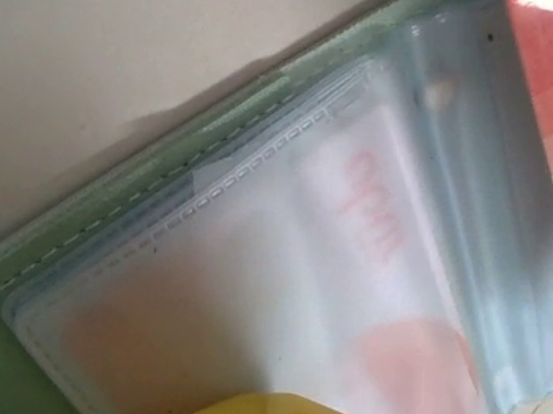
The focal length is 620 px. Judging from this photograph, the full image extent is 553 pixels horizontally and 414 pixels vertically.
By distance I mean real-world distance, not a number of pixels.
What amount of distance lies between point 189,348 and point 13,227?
0.100 feet

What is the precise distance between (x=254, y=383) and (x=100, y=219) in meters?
0.038

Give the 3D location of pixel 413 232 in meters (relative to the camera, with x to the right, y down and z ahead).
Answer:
(0.023, 0.004, 0.104)

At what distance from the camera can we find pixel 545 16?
7.8cm

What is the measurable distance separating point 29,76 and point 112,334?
0.036 m

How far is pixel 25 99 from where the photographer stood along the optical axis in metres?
0.069

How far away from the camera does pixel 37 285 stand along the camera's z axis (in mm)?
77

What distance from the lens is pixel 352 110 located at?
8.9 cm

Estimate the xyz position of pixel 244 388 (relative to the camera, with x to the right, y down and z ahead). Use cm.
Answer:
(-0.5, 2.8, 9.7)

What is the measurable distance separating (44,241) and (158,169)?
0.055 feet

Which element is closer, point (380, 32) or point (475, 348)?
point (380, 32)

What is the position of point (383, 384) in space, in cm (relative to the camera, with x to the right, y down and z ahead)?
(1.9, 3.2, 11.3)

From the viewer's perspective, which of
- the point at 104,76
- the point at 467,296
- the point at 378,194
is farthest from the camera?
the point at 467,296

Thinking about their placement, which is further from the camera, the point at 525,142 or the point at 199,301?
the point at 525,142

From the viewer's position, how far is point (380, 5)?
0.291ft

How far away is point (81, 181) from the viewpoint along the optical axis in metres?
0.076

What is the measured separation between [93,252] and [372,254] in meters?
0.044

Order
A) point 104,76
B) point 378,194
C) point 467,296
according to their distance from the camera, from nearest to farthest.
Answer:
point 104,76
point 378,194
point 467,296

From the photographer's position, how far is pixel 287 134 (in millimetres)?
85

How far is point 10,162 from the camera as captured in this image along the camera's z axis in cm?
7.1

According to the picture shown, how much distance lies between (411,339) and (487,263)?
0.022 m

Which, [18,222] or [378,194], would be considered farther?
[378,194]

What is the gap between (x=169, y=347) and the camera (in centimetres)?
8.8
